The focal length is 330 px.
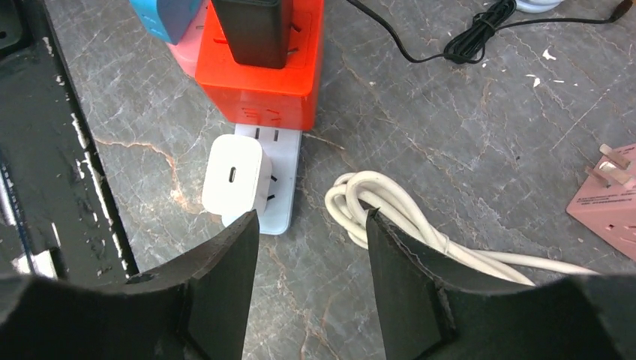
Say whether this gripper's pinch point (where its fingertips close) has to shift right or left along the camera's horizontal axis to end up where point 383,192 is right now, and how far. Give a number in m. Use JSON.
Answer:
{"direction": "right", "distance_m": 0.043}

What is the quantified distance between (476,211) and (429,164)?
0.158ft

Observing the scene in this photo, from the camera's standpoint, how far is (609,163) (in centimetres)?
21.8

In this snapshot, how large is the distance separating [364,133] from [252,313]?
15.3 cm

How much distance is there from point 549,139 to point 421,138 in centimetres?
9.8

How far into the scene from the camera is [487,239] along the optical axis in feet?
0.763

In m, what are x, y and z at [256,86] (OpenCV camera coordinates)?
(-0.030, -0.046, 0.158)

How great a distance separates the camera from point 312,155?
0.242 m

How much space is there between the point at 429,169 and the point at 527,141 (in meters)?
0.079

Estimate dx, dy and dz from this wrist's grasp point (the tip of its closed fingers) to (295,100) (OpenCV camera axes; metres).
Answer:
(-0.009, -0.058, 0.015)

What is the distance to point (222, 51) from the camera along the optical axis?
6.30 inches

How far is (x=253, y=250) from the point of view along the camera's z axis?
134mm

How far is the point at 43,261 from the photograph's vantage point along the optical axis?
0.229m

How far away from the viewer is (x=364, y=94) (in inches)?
9.80

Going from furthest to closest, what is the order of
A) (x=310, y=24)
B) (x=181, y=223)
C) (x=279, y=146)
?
(x=181, y=223)
(x=279, y=146)
(x=310, y=24)

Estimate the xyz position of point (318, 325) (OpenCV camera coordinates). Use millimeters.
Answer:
(1, 100, 224)

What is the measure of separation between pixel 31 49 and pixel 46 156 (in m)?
0.089

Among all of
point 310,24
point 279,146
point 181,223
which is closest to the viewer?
point 310,24

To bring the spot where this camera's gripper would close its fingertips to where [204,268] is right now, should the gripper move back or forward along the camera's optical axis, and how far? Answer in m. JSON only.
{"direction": "back", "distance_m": 0.067}

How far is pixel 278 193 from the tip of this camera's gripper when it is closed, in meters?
0.066

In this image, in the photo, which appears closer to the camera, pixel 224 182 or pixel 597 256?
pixel 224 182

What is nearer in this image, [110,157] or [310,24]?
[310,24]

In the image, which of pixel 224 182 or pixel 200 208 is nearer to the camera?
pixel 224 182

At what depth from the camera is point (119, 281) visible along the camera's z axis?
0.745ft

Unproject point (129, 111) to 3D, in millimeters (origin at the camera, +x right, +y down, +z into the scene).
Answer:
(-143, -53, 247)

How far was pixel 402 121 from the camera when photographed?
9.67 inches

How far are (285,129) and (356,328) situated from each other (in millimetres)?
145
